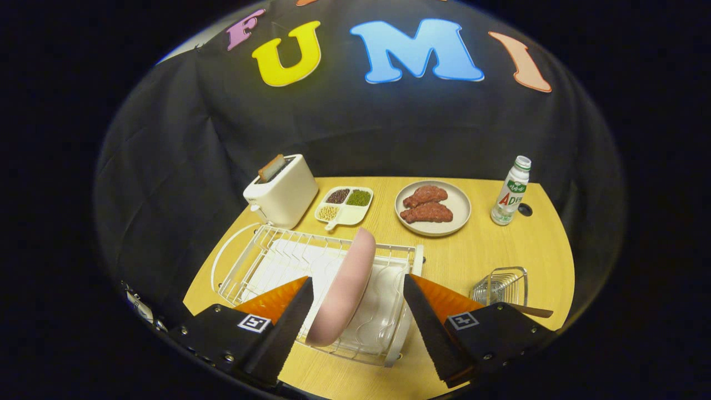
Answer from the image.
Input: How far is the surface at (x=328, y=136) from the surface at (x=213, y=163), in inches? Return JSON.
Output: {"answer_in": 25.6}
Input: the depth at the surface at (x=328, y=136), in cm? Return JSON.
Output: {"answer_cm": 57.8}
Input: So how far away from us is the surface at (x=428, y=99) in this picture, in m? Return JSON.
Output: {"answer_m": 0.406}
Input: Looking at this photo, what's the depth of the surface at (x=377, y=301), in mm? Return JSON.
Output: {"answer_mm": 286}
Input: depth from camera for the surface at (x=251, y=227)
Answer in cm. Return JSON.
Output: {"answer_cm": 55.6}
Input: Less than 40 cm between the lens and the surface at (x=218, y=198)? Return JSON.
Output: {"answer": false}
